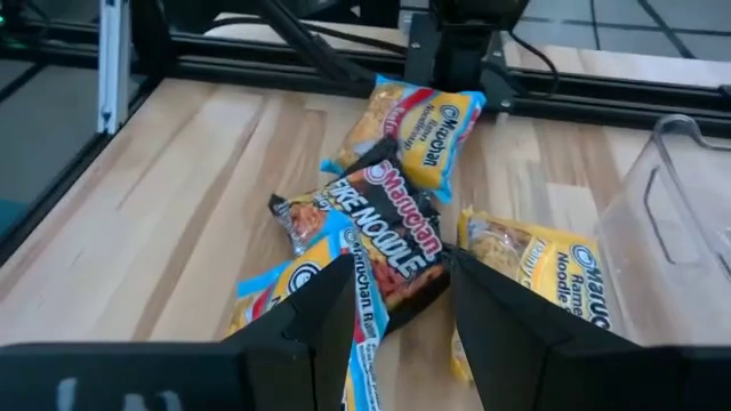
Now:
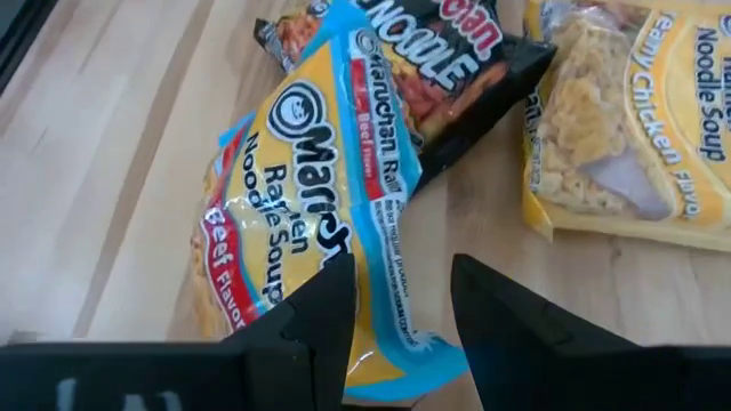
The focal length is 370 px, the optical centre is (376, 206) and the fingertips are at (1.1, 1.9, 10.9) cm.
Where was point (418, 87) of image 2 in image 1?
[386, 271]
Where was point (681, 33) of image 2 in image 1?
[549, 254]
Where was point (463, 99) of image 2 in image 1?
[414, 285]
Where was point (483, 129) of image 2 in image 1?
[426, 304]
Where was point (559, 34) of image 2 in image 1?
[477, 244]
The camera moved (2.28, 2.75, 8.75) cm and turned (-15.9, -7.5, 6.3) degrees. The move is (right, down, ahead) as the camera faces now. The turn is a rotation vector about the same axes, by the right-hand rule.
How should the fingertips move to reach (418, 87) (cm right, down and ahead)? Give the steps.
Same point in image 1: (386, 271)
Lens distortion: small
Corrected for the turn = (386, 271) rotated by (15.9, 7.5, -6.3) degrees = (436, 164)
Shift in y = 164 - 87 = 77 px
Pixels from centre = 164 - 206 = -42 px
Depth = (focal length * move down - pixels from centre * move ahead) / shift = (370 * 2.75 - (-42) * 8.75) / 77 = (1017.5 - (-367.5)) / 77 = 1385 / 77 = 18.0 cm
Right of the camera = (x - centre x) * depth / focal length = (418 - 376) * 18.0 / 370 = 2.0 cm
Down from the camera = (y - centre y) * depth / focal length = (87 - 206) * 18.0 / 370 = -5.8 cm
Offset = (right, down, depth) - fingertips = (2.0, -5.8, 18.0) - (1.1, 1.9, 10.9) = (0.9, -7.7, 7.1) cm
Between the fingers? no
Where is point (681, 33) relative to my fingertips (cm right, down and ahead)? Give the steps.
Same point in image 1: (549, 254)
Lens distortion: small
Corrected for the turn = (549, 254) rotated by (15.9, 7.5, -6.3) degrees = (613, 126)
Shift in y = 126 - 33 = 93 px
Pixels from centre = 126 - 206 = -80 px
Depth = (focal length * move down - pixels from centre * move ahead) / shift = (370 * 2.75 - (-80) * 8.75) / 93 = (1017.5 - (-700)) / 93 = 1717.5 / 93 = 18.5 cm
Right of the camera ≈ 15.5 cm
Down from the camera ≈ -8.8 cm
Offset = (right, down, depth) - fingertips = (15.5, -8.8, 18.5) - (1.1, 1.9, 10.9) = (14.4, -10.7, 7.6) cm
Between the fingers? no
